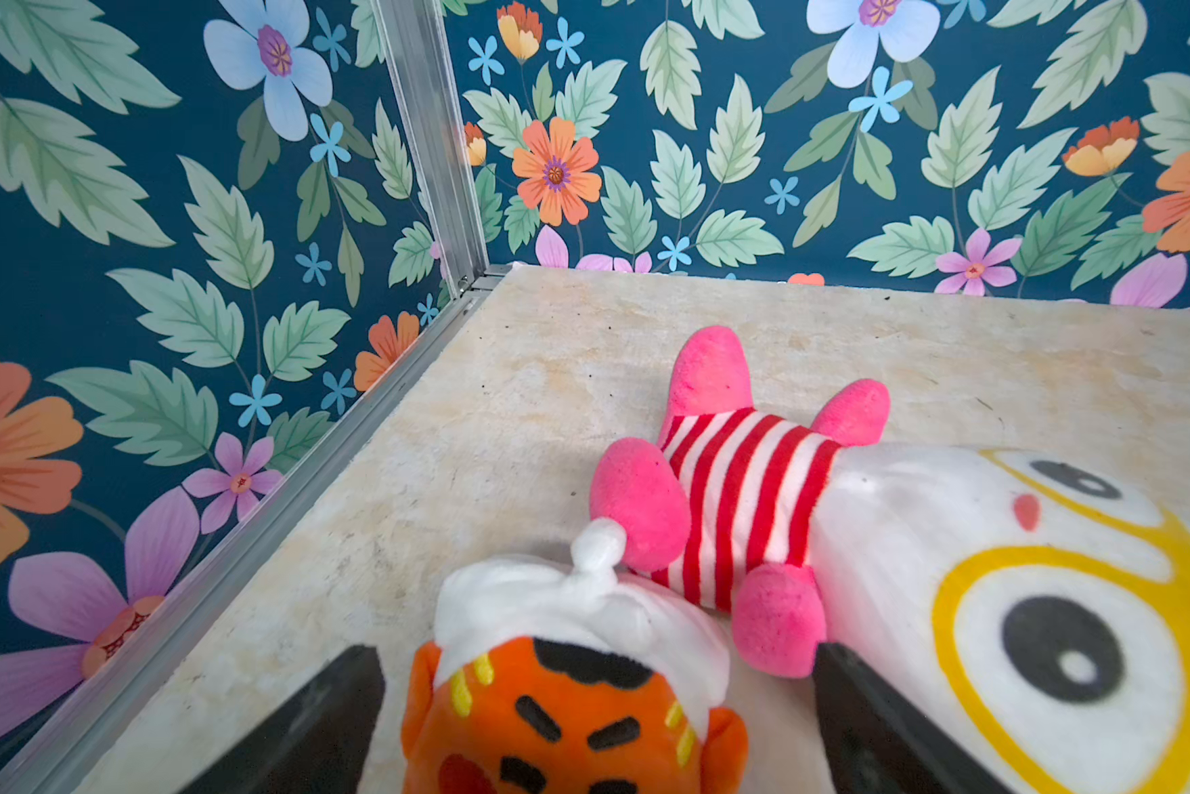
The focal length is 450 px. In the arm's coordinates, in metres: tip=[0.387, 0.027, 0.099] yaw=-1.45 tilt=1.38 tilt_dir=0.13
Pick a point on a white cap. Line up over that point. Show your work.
White cap: at (510, 597)
Spot straight below the gripper: (609, 726)
Error right in the picture ≈ -0.029 m
Error up in the picture ≈ 0.031 m
Picture right, in the arm's axes = (cos(yaw), sin(yaw)) = (cos(-1.45), sin(-1.45)) = (0.121, -0.993)
Picture up, in the arm's axes = (-sin(yaw), cos(yaw)) = (0.993, 0.121)
Move = error right × picture right + error up × picture up = -0.029 × (0.121, -0.993) + 0.031 × (0.993, 0.121) = (0.027, 0.033) m
Goal = tip + move = (0.387, 0.027) + (0.027, 0.033) = (0.414, 0.060) m
Distance to move = √(0.027² + 0.033²) = 0.043 m
Already lined up (within 0.02 m)? 0.043 ≥ 0.02, so no
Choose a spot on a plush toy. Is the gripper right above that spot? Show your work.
Plush toy: at (568, 684)
Spot straight below the gripper: (609, 726)
Error right in the picture ≈ -0.010 m
Error up in the picture ≈ 0.009 m
Picture right, in the arm's axes = (cos(yaw), sin(yaw)) = (cos(-1.45), sin(-1.45)) = (0.121, -0.993)
Picture up, in the arm's axes = (-sin(yaw), cos(yaw)) = (0.993, 0.121)
Move = error right × picture right + error up × picture up = -0.010 × (0.121, -0.993) + 0.009 × (0.993, 0.121) = (0.008, 0.011) m
Goal = tip + move = (0.387, 0.027) + (0.008, 0.011) = (0.395, 0.038) m
Distance to move = √(0.008² + 0.011²) = 0.014 m
Lined up (within 0.02 m)? 0.014 < 0.02, so yes
